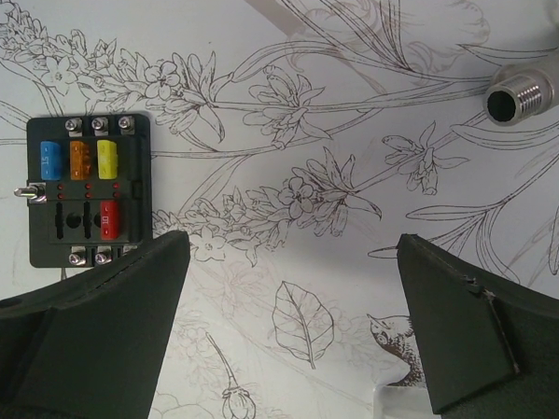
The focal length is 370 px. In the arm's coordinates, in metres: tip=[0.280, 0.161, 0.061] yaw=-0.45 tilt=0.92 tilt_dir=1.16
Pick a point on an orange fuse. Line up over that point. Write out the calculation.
Orange fuse: at (78, 148)
Going straight down, the gripper lands at: (294, 233)
Gap right in the image ≈ -0.105 m
Gap up in the image ≈ 0.044 m
Image right, in the arm's axes = (cos(yaw), sin(yaw)) = (cos(-0.45), sin(-0.45)) = (0.900, -0.435)
Image up, in the arm's axes = (-sin(yaw), cos(yaw)) = (0.435, 0.900)
Move = gap right × image right + gap up × image up = -0.105 × (0.900, -0.435) + 0.044 × (0.435, 0.900) = (-0.075, 0.085) m
Goal = tip + move = (0.280, 0.161) + (-0.075, 0.085) = (0.205, 0.246) m
Length of the move = √((-0.075)² + 0.085²) = 0.113 m
Lined up already (within 0.02 m)? 0.113 ≥ 0.02, so no
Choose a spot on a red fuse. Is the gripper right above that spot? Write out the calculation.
Red fuse: at (110, 211)
Going straight down, the gripper lands at: (294, 233)
Gap right in the image ≈ -0.088 m
Gap up in the image ≈ 0.013 m
Image right, in the arm's axes = (cos(yaw), sin(yaw)) = (cos(-0.45), sin(-0.45)) = (0.900, -0.435)
Image up, in the arm's axes = (-sin(yaw), cos(yaw)) = (0.435, 0.900)
Move = gap right × image right + gap up × image up = -0.088 × (0.900, -0.435) + 0.013 × (0.435, 0.900) = (-0.074, 0.050) m
Goal = tip + move = (0.280, 0.161) + (-0.074, 0.050) = (0.206, 0.211) m
Length of the move = √((-0.074)² + 0.050²) = 0.089 m
Lined up (within 0.02 m)? 0.089 ≥ 0.02, so no
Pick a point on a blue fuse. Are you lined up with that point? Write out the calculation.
Blue fuse: at (51, 166)
Going straight down, the gripper lands at: (294, 233)
Gap right in the image ≈ -0.119 m
Gap up in the image ≈ 0.035 m
Image right, in the arm's axes = (cos(yaw), sin(yaw)) = (cos(-0.45), sin(-0.45)) = (0.900, -0.435)
Image up, in the arm's axes = (-sin(yaw), cos(yaw)) = (0.435, 0.900)
Move = gap right × image right + gap up × image up = -0.119 × (0.900, -0.435) + 0.035 × (0.435, 0.900) = (-0.092, 0.083) m
Goal = tip + move = (0.280, 0.161) + (-0.092, 0.083) = (0.188, 0.244) m
Length of the move = √((-0.092)² + 0.083²) = 0.124 m
Lined up (within 0.02 m)? 0.124 ≥ 0.02, so no
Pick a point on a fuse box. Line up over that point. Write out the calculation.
Fuse box: at (87, 190)
Going straight down, the gripper lands at: (294, 233)
Gap right in the image ≈ -0.106 m
Gap up in the image ≈ 0.023 m
Image right, in the arm's axes = (cos(yaw), sin(yaw)) = (cos(-0.45), sin(-0.45)) = (0.900, -0.435)
Image up, in the arm's axes = (-sin(yaw), cos(yaw)) = (0.435, 0.900)
Move = gap right × image right + gap up × image up = -0.106 × (0.900, -0.435) + 0.023 × (0.435, 0.900) = (-0.085, 0.067) m
Goal = tip + move = (0.280, 0.161) + (-0.085, 0.067) = (0.195, 0.228) m
Length of the move = √((-0.085)² + 0.067²) = 0.108 m
Lined up already (within 0.02 m)? 0.108 ≥ 0.02, so no
